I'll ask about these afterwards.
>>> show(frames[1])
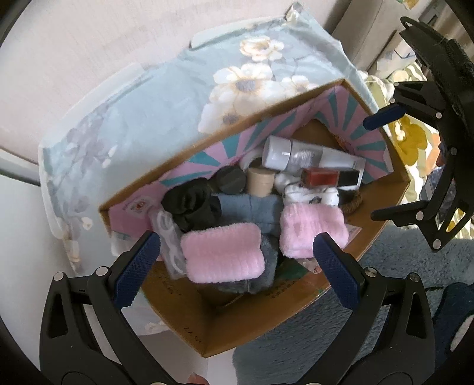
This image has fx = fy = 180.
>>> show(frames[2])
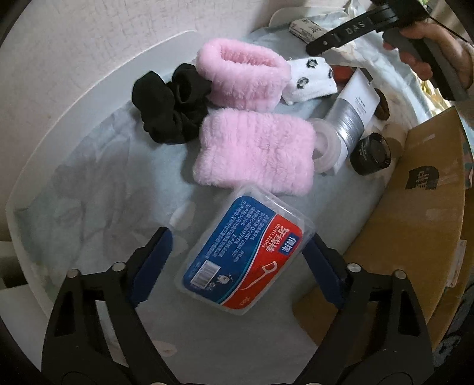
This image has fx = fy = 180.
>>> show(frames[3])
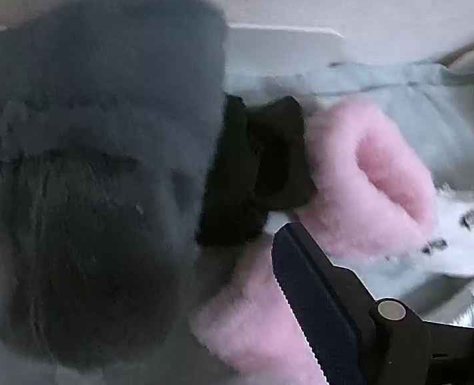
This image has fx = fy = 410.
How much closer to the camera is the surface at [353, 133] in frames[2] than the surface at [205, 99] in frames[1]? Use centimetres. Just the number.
11.3
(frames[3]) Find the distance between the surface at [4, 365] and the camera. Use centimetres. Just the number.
13.0
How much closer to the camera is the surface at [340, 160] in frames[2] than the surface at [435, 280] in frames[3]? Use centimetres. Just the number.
6.9
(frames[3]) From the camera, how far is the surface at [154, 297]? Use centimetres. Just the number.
11.8
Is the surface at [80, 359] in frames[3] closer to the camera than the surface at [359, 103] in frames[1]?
yes
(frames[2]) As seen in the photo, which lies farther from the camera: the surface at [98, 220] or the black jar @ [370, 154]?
black jar @ [370, 154]
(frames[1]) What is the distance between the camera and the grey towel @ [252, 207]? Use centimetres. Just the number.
19.0
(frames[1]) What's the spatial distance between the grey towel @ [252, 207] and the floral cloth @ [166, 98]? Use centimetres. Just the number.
22.9
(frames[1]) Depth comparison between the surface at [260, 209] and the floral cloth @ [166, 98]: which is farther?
floral cloth @ [166, 98]
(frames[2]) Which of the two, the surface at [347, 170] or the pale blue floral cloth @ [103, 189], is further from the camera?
surface at [347, 170]
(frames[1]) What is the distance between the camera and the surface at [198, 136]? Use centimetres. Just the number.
24.5
